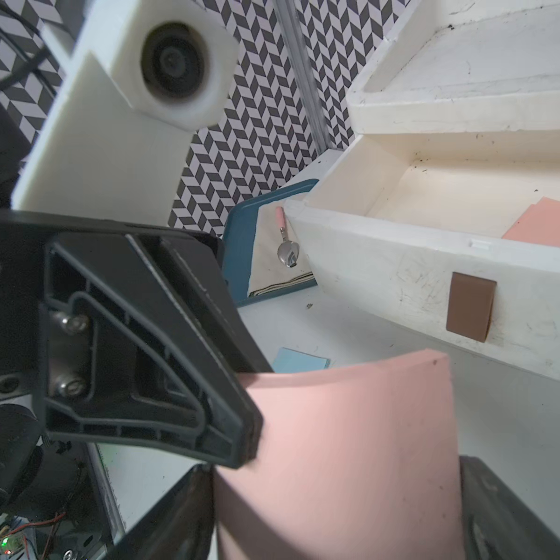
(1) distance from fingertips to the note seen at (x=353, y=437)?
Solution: 3.3 cm
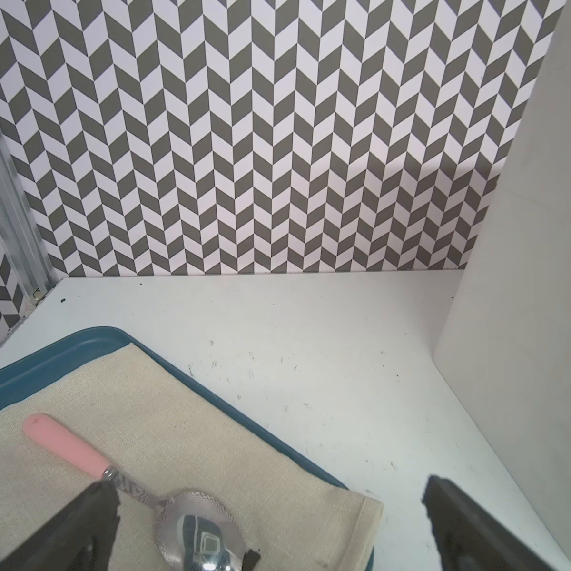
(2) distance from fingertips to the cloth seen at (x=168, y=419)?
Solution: 17.1 cm
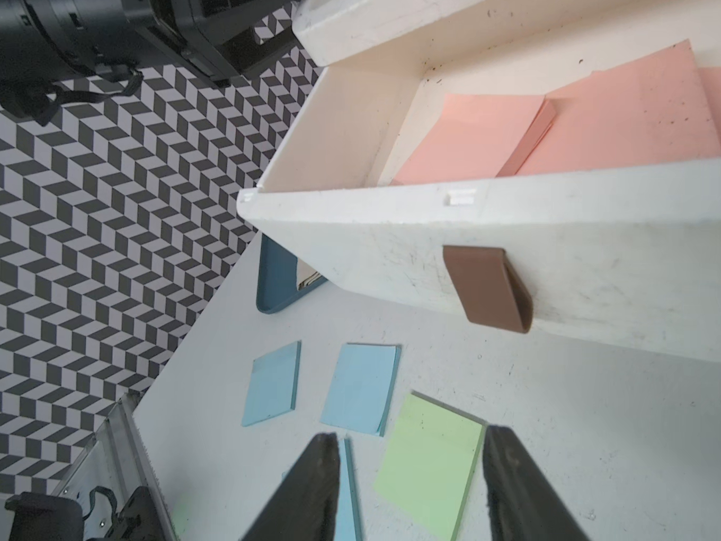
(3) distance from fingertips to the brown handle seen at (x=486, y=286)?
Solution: 5.0 cm
